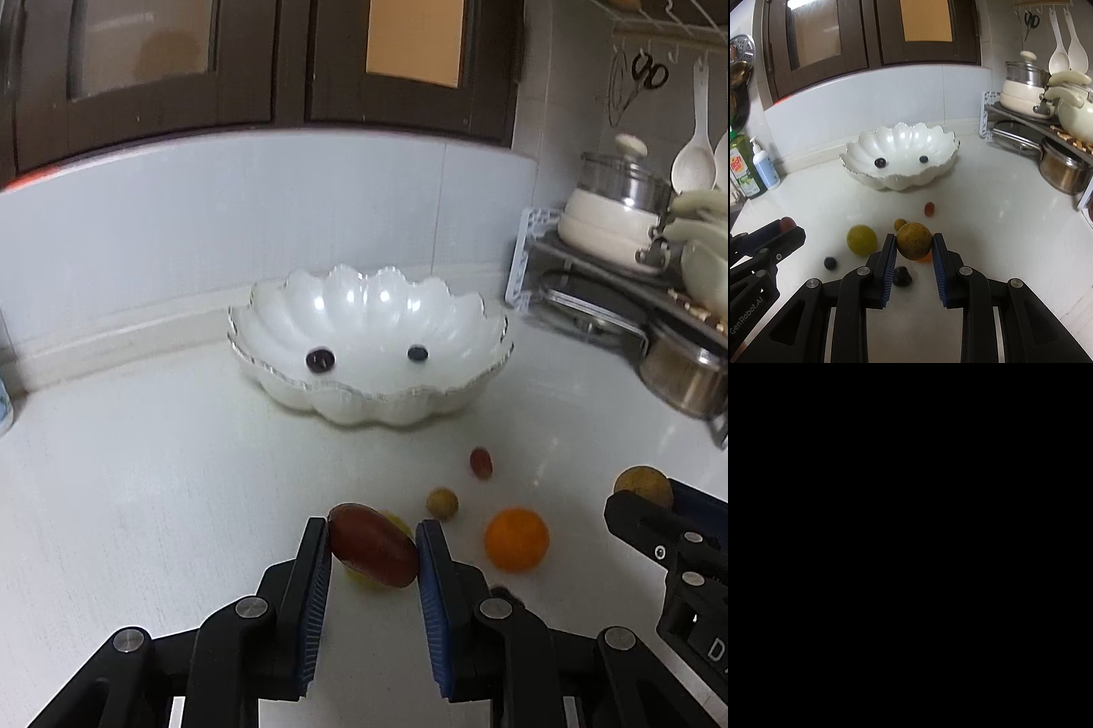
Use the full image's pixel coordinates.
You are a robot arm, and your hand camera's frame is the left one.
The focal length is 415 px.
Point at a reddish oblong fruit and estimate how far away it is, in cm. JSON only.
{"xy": [374, 546], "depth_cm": 11.2}
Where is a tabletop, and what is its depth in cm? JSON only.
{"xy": [109, 480], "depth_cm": 30.2}
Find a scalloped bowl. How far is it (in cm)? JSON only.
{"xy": [371, 399], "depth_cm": 30.9}
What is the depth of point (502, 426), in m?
0.390
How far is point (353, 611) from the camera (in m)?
0.239
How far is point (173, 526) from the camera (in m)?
0.276
